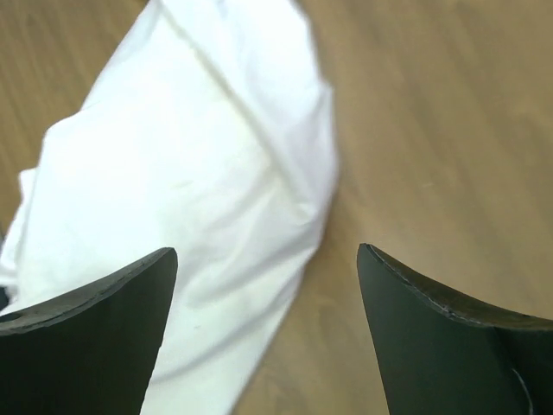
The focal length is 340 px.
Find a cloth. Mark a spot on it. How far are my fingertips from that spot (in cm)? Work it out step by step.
Where the fingertips would meet: pixel (266, 254), depth ≈ 14.9 cm
Cloth: pixel (196, 149), depth ≈ 28.4 cm
Forward = object depth - fingertip depth = 28.4 - 14.9 = 13.5 cm
Right of the fingertips ≈ -6.3 cm
Down from the fingertips ≈ -7.0 cm
Total distance = √(forward² + right² + down²) = √(13.5² + (-6.3)² + (-7.0)²) = 16.5 cm
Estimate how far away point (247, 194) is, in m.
0.274
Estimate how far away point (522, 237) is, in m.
0.261
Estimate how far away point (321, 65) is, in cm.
29.1
